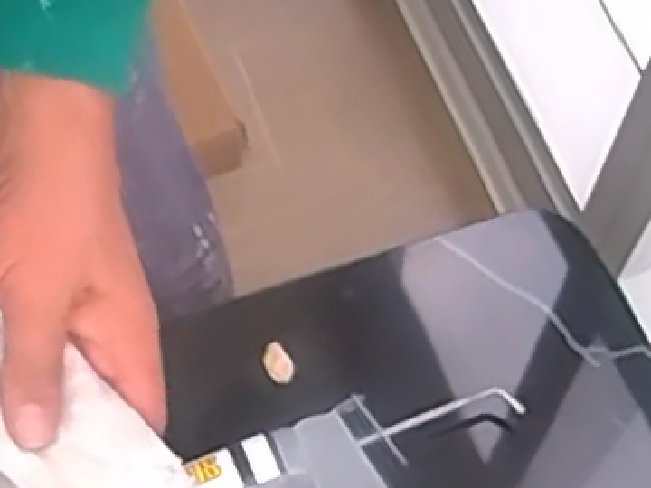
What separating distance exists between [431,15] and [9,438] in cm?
121.8

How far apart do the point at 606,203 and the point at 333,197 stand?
0.48 metres

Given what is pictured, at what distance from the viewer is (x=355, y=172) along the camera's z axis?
154.1 cm

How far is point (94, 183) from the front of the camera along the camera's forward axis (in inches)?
17.04

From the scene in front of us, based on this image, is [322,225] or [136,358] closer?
[136,358]

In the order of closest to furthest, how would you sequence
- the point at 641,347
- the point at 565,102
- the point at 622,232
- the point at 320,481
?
the point at 320,481 → the point at 641,347 → the point at 622,232 → the point at 565,102

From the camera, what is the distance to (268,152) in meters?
1.56

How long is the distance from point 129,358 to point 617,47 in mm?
1042

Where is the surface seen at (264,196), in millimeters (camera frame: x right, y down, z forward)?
(-85, -65, 1544)

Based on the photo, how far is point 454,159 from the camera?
1.55 metres

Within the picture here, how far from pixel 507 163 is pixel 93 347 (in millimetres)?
1026

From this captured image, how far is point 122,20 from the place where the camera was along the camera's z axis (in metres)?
0.44

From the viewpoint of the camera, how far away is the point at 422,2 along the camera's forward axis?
1567mm

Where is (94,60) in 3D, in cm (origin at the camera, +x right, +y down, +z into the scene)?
(-9.0, -7.1, 43.7)

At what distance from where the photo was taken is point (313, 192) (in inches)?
60.30

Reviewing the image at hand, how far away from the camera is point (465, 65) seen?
4.798 feet

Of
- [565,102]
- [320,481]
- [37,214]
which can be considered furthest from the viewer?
[565,102]

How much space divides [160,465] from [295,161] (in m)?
1.13

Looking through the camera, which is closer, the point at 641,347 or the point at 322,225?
the point at 641,347

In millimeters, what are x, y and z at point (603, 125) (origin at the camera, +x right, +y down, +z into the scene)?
(321, -135, 1291)

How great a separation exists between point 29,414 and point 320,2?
1.33 meters

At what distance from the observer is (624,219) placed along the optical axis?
1.11m

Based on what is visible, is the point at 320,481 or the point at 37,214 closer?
the point at 37,214
